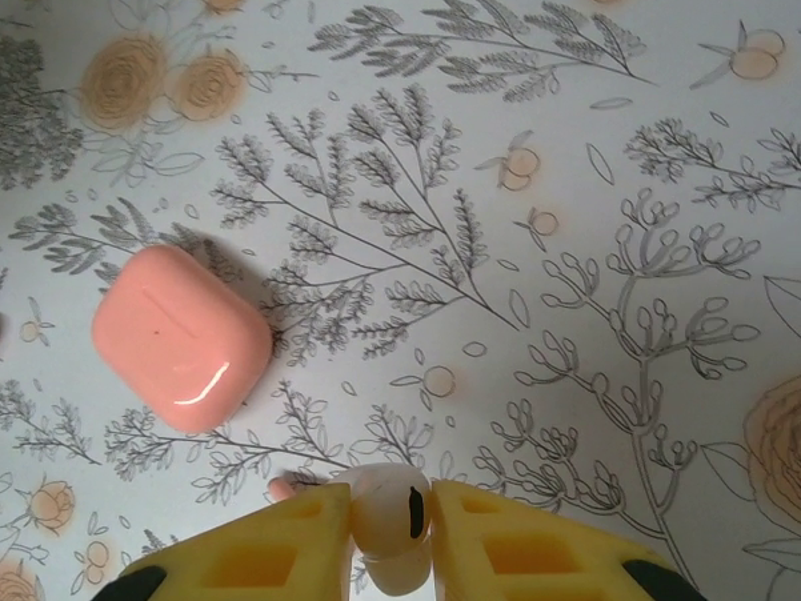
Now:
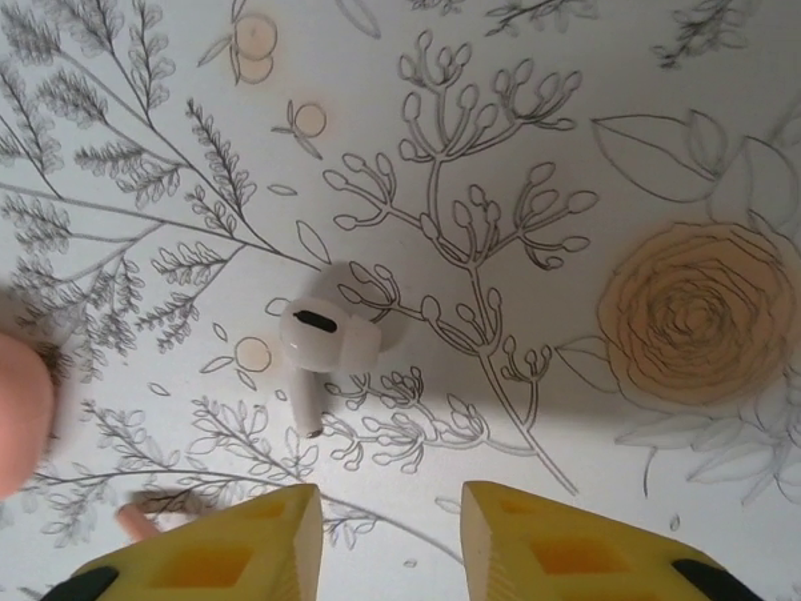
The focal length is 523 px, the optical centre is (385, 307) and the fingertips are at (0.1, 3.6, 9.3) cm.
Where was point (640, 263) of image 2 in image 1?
[788, 393]
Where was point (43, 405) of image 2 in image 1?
[258, 372]
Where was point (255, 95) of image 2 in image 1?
[509, 197]
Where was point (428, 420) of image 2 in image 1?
[572, 478]
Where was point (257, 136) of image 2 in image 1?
[501, 224]
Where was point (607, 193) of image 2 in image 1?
[767, 332]
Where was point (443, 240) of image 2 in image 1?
[624, 333]
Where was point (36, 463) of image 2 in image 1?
[223, 419]
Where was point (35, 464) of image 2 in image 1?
[222, 419]
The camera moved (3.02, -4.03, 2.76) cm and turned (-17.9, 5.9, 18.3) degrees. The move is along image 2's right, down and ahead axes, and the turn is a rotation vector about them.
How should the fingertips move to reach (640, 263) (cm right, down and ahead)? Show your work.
Same point in image 1: (788, 393)
Lens distortion: small
Corrected for the turn = (788, 393) rotated by (17.9, -5.9, -18.3) degrees = (701, 112)
Parallax in y = 112 - 263 = -151 px
Pixels from centre = 112 - 307 = -195 px
Depth = (focal length * move down - pixels from centre * move ahead) / parallax = (523 * (-4.03) - (-195) * 2.76) / (-151) = (-2107.69 - (-538.2)) / (-151) = -1569.49 / (-151) = 10.4 cm
Right of the camera = (x - centre x) * depth / focal length = (640 - 385) * 10.4 / 523 = 5.1 cm
Down from the camera = (y - centre y) * depth / focal length = (263 - 307) * 10.4 / 523 = -0.9 cm
From the fingertips = (right, down, depth) - fingertips = (5.1, -0.9, 10.4) - (0.1, 3.6, 9.3) = (5.0, -4.5, 1.1) cm
Is that point where the fingertips would close? no
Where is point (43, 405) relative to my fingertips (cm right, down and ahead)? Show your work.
Same point in image 1: (258, 372)
Lens distortion: small
Corrected for the turn = (258, 372) rotated by (17.9, -5.9, -18.3) degrees = (202, 256)
Parallax in x = 202 - 43 = 159 px
Pixels from centre = 202 - 385 = -183 px
Depth = (focal length * move right - pixels from centre * move ahead) / parallax = (523 * 3.02 - (-183) * 2.76) / 159 = (1579.46 - (-505.08)) / 159 = 2084.54 / 159 = 13.1 cm
Right of the camera = (x - centre x) * depth / focal length = (43 - 385) * 13.1 / 523 = -8.6 cm
Down from the camera = (y - centre y) * depth / focal length = (405 - 307) * 13.1 / 523 = 2.5 cm
From the fingertips = (right, down, depth) - fingertips = (-8.6, 2.5, 13.1) - (0.1, 3.6, 9.3) = (-8.7, -1.1, 3.8) cm
Is that point where the fingertips would close? no
